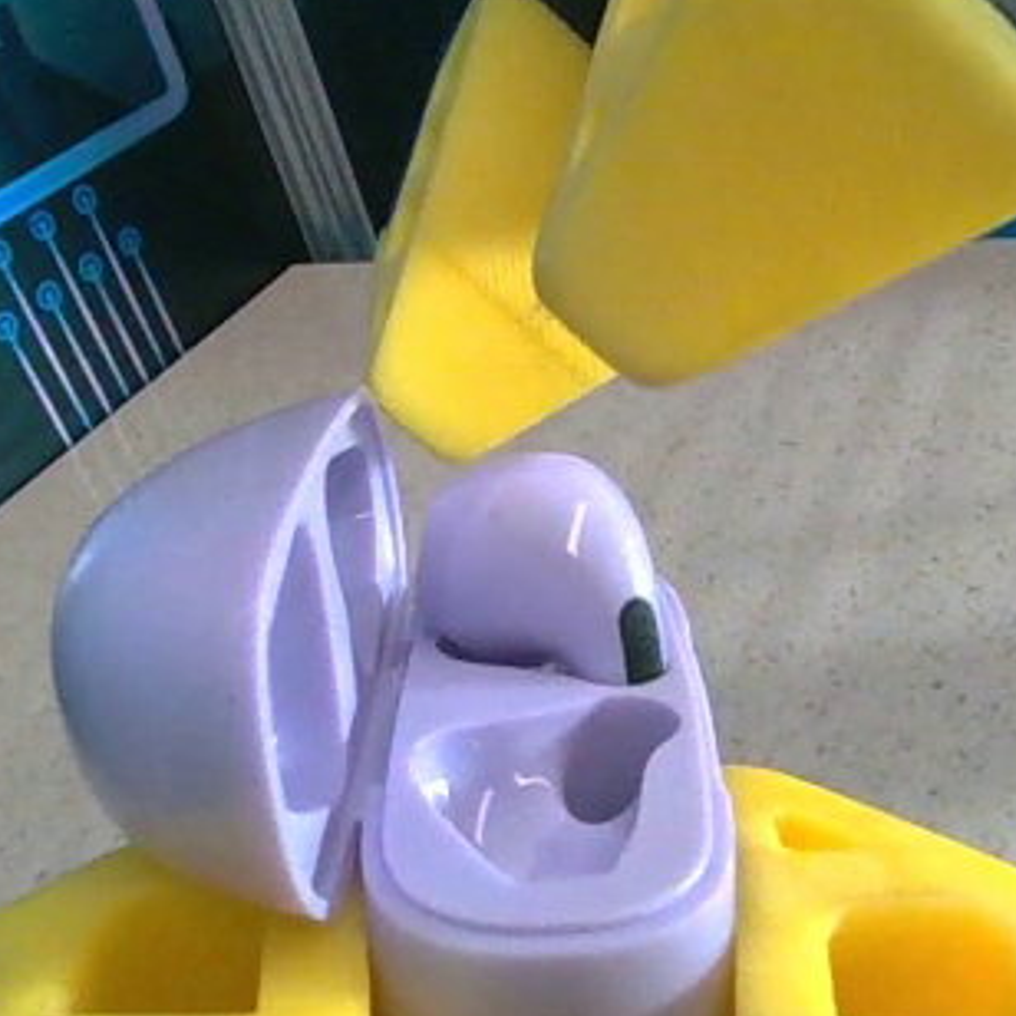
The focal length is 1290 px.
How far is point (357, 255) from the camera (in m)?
0.986
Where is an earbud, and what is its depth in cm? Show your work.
Location: (536, 578)
Endpoints: (417, 569), (654, 569)
Size in pixels = 654 - 417 = 237 px
True size ≈ 1.6 cm
Depth = focal length * true size / size in pixels = 1290 * 1.6 / 237 = 8.7 cm
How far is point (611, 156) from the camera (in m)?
0.094
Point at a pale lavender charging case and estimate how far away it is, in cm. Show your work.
Location: (456, 684)
Endpoints: (149, 854), (714, 737)
Size in pixels = sqrt((714 - 149)^2 + (854 - 737)^2) = 577 px
True size ≈ 3.3 cm
Depth = focal length * true size / size in pixels = 1290 * 3.3 / 577 = 7.4 cm
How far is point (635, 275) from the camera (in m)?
0.097
